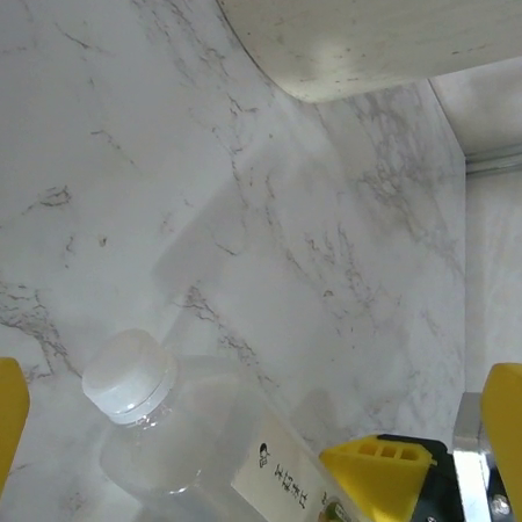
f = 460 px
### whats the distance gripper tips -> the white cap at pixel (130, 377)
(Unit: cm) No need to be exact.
7cm

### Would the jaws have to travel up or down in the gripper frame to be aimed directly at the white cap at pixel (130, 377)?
down

